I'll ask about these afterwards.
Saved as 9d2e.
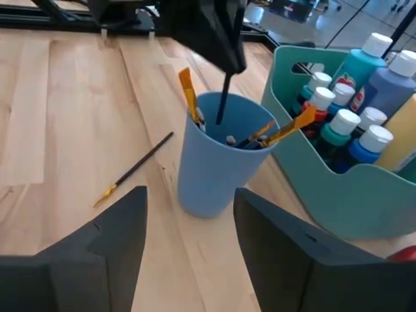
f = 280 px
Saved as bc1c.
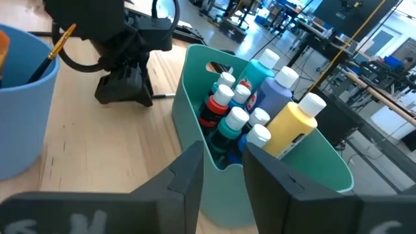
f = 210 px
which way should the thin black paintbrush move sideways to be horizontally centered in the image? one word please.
Right
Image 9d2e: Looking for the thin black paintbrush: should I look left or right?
Left
